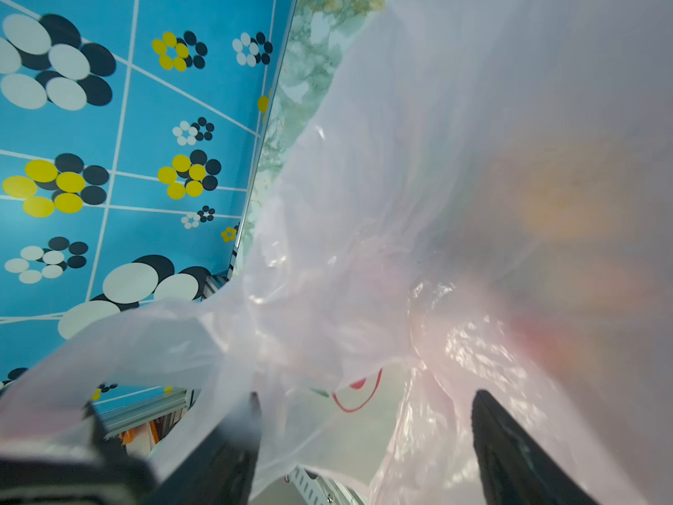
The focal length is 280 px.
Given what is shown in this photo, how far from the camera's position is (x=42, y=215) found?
16.12 inches

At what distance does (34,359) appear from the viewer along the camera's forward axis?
476mm

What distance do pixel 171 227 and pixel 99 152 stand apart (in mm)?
141

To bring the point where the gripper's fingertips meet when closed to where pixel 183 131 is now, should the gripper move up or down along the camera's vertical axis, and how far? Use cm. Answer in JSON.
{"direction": "up", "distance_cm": 23.3}

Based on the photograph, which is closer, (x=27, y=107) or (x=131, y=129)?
(x=27, y=107)

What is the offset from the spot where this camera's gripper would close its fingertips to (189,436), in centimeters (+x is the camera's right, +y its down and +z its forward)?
(-9.0, 4.8, 7.2)

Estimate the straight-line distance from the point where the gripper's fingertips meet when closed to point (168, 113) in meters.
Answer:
0.510

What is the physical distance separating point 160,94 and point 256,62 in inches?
6.49

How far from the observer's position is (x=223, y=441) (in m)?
0.084

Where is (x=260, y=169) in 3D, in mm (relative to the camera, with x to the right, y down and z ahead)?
(-127, -132, 490)

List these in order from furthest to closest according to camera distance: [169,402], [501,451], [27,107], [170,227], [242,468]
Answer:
[169,402]
[170,227]
[27,107]
[242,468]
[501,451]

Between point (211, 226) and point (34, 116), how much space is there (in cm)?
25.8

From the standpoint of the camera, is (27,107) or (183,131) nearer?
(27,107)

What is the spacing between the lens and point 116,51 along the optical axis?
15.25 inches

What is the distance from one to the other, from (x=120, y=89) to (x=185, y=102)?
0.264 feet

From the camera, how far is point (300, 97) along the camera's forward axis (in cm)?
42.6

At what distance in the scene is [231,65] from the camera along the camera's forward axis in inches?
18.86

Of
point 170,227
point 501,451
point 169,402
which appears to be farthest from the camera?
point 169,402

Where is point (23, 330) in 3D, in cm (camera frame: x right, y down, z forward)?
(-45.4, 10.6, 45.2)

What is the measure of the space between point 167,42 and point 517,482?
55.8 centimetres

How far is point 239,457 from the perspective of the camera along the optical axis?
9.1cm

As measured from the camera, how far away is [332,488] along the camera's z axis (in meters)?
0.375

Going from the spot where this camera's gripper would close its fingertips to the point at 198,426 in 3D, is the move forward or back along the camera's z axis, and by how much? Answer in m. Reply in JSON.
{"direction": "forward", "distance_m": 0.077}

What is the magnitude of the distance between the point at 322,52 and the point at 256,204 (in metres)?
0.245

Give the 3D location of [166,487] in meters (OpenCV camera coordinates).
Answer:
(-0.037, 0.048, 0.066)

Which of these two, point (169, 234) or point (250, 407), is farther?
point (169, 234)

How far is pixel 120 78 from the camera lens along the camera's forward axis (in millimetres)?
401
